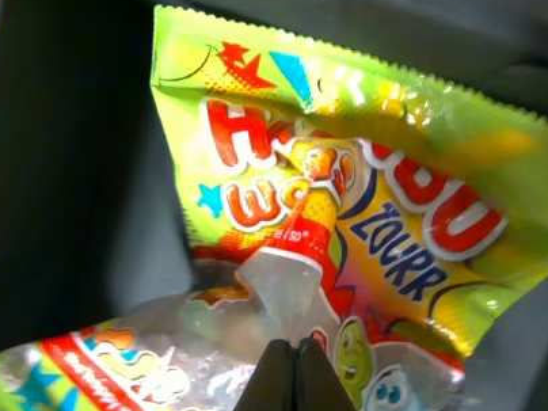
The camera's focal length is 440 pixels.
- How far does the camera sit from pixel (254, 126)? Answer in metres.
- Approximately 0.141 m
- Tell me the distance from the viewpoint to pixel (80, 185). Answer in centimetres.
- Approximately 16.6 cm
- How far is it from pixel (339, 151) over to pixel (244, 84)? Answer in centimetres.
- Approximately 3.6 cm
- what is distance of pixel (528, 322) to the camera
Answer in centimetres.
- Approximately 17.2 cm
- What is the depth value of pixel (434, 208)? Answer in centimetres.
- Approximately 14.5 cm
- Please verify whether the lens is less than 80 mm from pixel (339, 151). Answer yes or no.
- No
